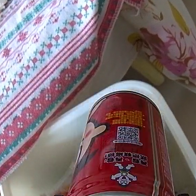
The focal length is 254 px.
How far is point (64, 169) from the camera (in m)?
0.355
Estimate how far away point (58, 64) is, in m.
0.251
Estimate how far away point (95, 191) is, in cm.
8.8
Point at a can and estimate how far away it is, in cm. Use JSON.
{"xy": [120, 175], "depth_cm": 9.0}
